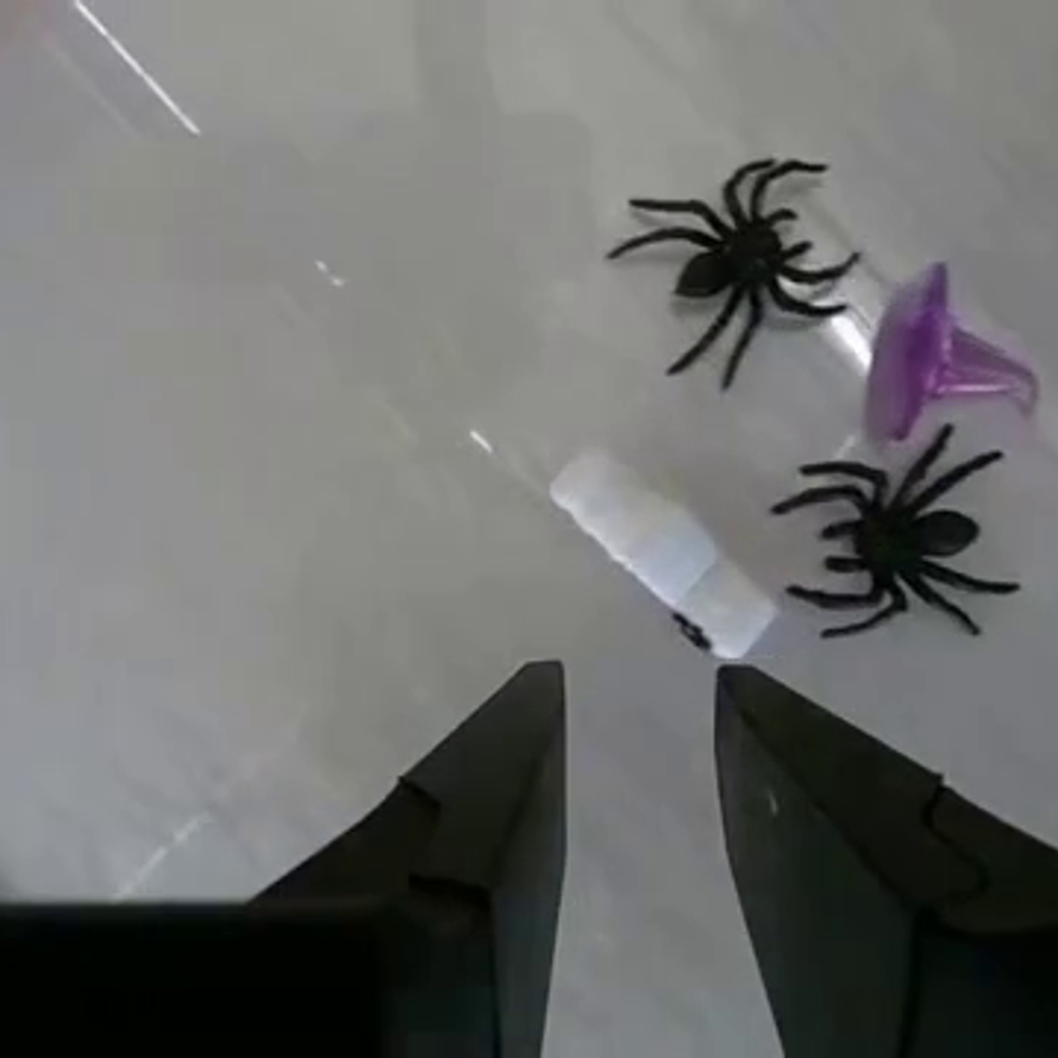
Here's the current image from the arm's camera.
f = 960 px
Would you mind estimating how wide the white plastic roll is, in inches? Just the number. 0.5
How long is it, the white plastic roll, in inches? Just the number. 1.5
Range to the white plastic roll, in inches? Just the number. 5.4
